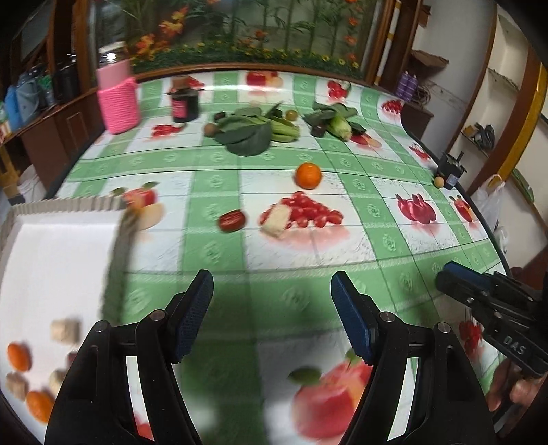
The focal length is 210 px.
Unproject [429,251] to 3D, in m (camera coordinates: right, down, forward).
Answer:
(0.209, 0.036, 0.221)

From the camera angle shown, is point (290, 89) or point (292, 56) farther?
point (292, 56)

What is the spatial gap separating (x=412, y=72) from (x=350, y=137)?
1391 millimetres

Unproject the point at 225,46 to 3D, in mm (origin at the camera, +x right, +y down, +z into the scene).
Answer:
(-256, -990, 850)

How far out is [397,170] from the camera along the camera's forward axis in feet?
1.10

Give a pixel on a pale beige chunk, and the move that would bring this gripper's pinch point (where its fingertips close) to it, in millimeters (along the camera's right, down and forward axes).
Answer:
(276, 220), offset (5, -38, 61)

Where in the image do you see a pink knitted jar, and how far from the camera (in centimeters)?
(118, 103), 26.2 centimeters

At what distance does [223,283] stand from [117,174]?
226mm

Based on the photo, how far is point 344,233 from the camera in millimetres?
220

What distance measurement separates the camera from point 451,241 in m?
0.24

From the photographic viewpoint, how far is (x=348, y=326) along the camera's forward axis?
8.3 centimetres

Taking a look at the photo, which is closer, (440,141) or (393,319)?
(393,319)

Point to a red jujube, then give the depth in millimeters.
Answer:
(232, 221), 195 millimeters

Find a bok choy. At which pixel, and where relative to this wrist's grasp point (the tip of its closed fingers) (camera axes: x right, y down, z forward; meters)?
(343,127), offset (0.132, -0.214, 0.216)

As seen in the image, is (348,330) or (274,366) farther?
(274,366)

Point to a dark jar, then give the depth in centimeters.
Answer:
[185, 104], 31.7 centimeters

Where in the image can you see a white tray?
[51, 246]

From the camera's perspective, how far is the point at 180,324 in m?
0.07

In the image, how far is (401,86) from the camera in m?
1.03

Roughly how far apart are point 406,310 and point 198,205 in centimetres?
24.4

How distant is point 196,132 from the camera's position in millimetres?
320

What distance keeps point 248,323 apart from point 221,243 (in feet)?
0.26

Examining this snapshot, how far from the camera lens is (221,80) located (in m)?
0.41
